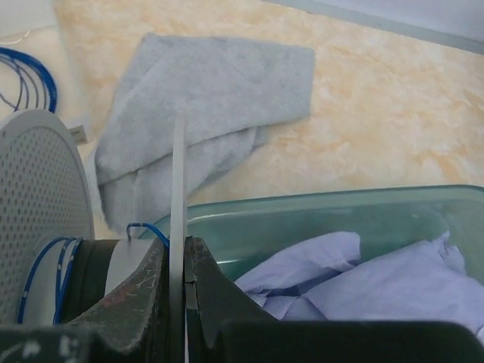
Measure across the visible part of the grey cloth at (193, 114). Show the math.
Real size ≈ 15.6 cm
Edges: (142, 41), (231, 168)
Size in pixels = √((231 − 142)² + (168 − 41)²) = 155 px
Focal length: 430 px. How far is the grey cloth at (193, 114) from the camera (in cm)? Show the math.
Depth = focal length × real size / size in pixels = 430 × 15.6 / 155 = 43.3 cm
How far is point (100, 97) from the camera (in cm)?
45.0
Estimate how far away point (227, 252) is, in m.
0.41
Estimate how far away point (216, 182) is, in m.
0.43
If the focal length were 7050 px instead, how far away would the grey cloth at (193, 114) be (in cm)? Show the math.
Depth = focal length × real size / size in pixels = 7050 × 15.6 / 155 = 709.5 cm
